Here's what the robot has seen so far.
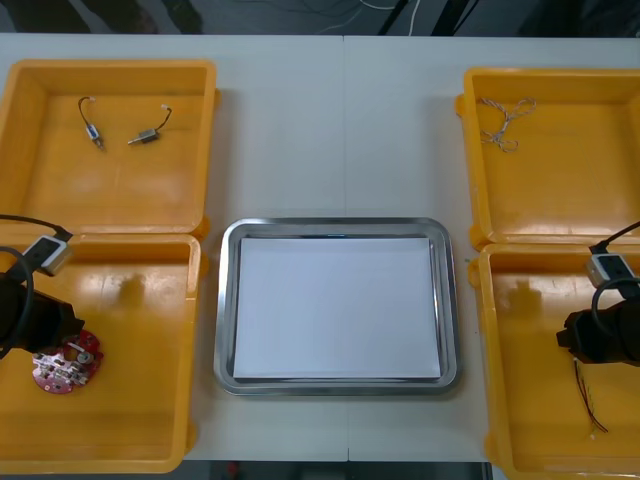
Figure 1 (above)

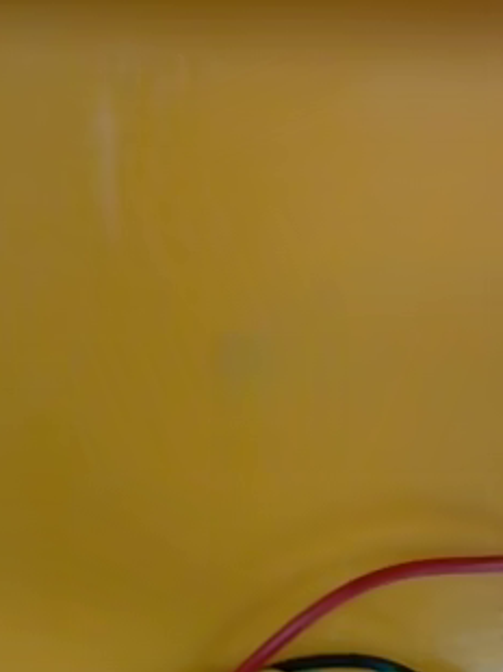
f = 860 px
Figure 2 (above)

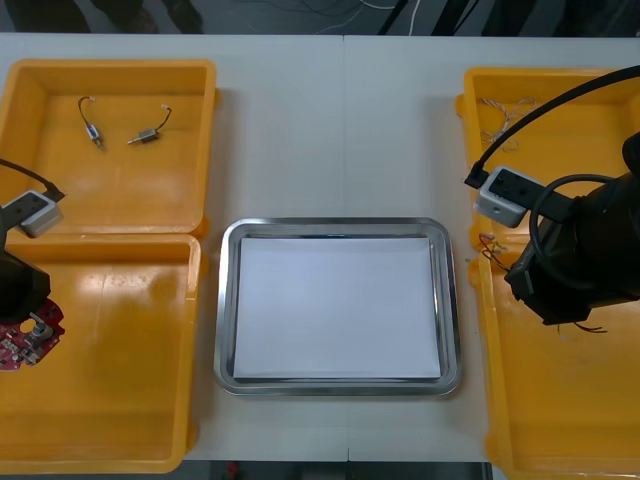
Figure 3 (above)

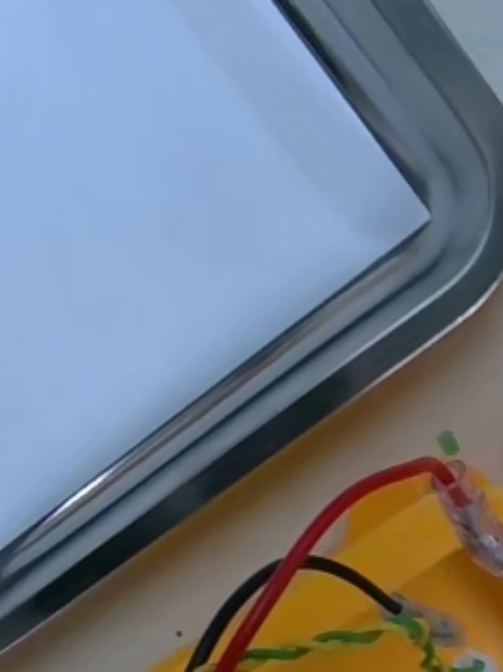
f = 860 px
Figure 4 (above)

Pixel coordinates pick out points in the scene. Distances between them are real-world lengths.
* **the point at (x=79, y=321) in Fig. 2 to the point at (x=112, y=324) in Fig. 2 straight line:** 0.4 cm.
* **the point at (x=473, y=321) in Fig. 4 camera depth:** 27.6 cm.
